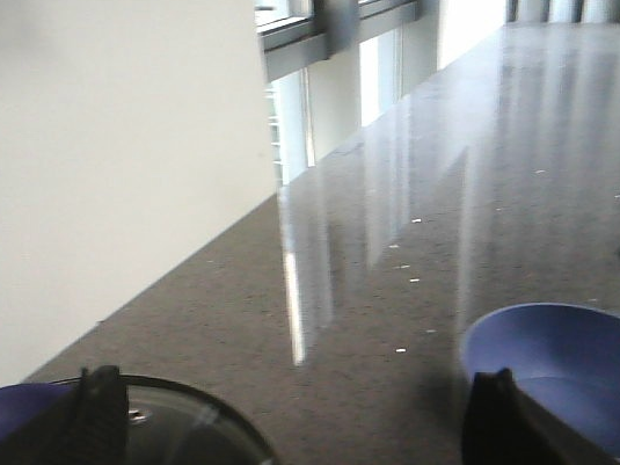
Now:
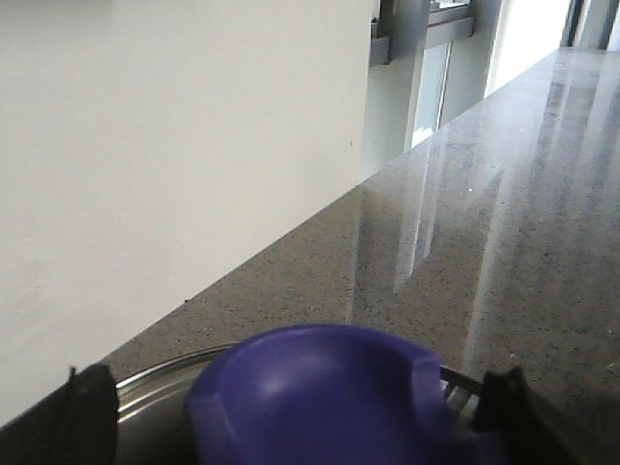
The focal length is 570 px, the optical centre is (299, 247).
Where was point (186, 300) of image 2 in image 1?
[98, 321]
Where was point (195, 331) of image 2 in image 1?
[102, 350]
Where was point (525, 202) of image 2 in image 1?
[430, 194]
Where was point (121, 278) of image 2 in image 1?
[22, 313]
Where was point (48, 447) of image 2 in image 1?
on the gripper
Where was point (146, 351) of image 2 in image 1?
[55, 375]
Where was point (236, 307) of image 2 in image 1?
[143, 325]
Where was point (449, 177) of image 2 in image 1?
[364, 176]
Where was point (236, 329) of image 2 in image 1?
[140, 346]
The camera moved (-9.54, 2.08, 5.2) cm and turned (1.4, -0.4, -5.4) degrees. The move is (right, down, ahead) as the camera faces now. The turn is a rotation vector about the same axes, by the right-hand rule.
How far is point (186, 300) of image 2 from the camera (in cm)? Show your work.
Match in image 1: (98, 321)
Lens distortion: small
With the camera's turn undone = (98, 321) rotated by (-1.4, 0.4, 5.4) degrees = (95, 316)
Disparity in x = 95 − 186 = -91 px
Pixels from centre = 95 − 299 = -204 px
Depth = (focal length × move right − pixels from centre × move ahead) ÷ disparity = (570 × (-9.54) − (-204) × 5.2) ÷ (-91) = (-5437.8 − (-1060.8)) ÷ (-91) = -4377 ÷ (-91) = 48.1 cm
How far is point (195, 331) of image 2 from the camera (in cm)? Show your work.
Match in image 1: (102, 350)
Lens distortion: small
With the camera's turn undone = (102, 350) rotated by (-1.4, 0.4, 5.4) degrees = (96, 345)
Disparity in x = 96 − 195 = -99 px
Pixels from centre = 96 − 299 = -203 px
Depth = (focal length × move right − pixels from centre × move ahead) ÷ disparity = (570 × (-9.54) − (-203) × 5.2) ÷ (-99) = (-5437.8 − (-1055.6)) ÷ (-99) = -4382.2 ÷ (-99) = 44.3 cm
